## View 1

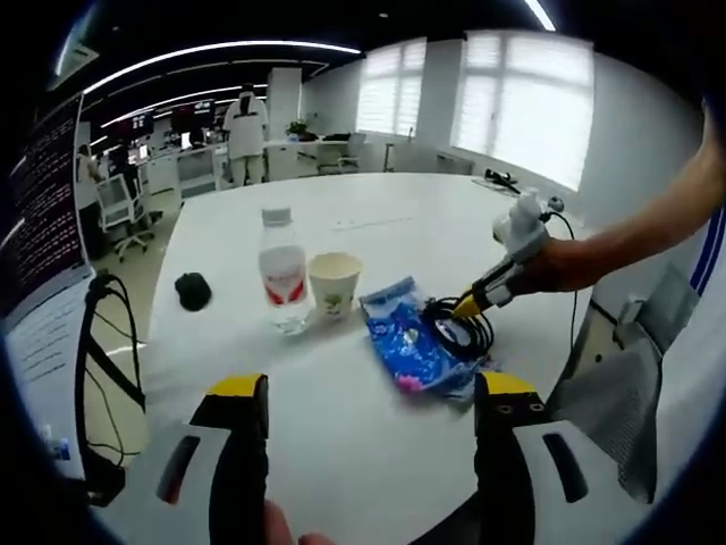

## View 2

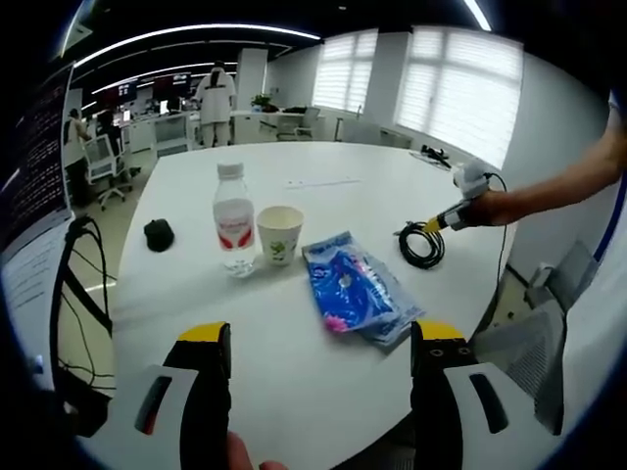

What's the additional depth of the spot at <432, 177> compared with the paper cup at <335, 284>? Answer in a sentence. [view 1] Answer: I'd say 1075 mm.
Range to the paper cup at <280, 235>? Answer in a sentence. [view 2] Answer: The paper cup at <280, 235> sits about 298 mm away.
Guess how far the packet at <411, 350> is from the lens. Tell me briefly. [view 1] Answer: Depth: 288 mm.
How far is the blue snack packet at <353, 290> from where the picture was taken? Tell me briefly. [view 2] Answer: About 287 mm from the camera.
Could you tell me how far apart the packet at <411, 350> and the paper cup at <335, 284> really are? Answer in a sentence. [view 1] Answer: The distance is about 128 mm.
